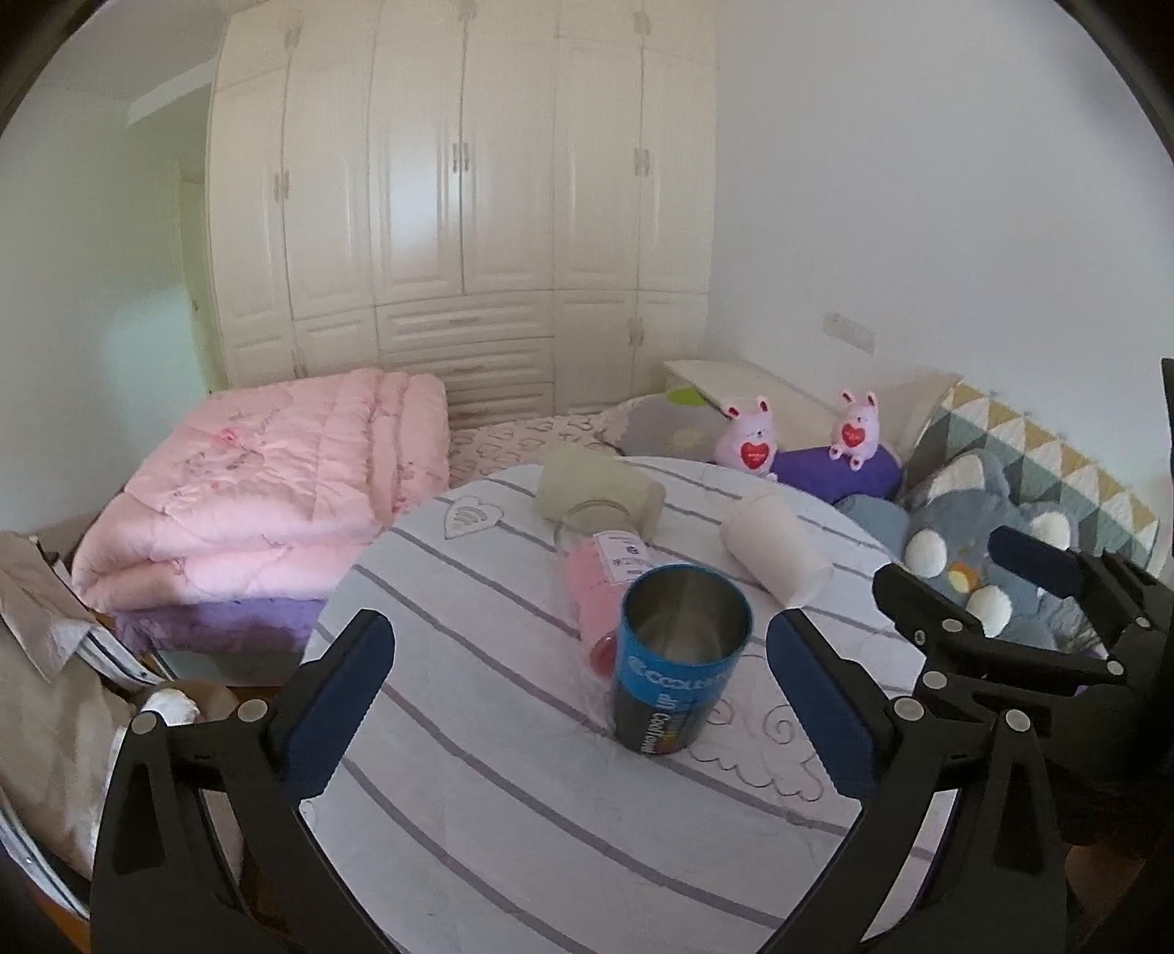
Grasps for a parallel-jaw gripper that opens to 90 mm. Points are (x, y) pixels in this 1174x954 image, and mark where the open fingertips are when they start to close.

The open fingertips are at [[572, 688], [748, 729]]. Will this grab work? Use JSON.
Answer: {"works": false, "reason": "slips"}

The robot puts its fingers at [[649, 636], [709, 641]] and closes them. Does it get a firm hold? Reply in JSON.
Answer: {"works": false, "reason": "too_narrow"}

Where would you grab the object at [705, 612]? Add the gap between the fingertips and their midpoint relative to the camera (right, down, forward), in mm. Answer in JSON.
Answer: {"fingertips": [[599, 627], [757, 665]], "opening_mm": 86, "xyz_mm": [52, 84, 218]}

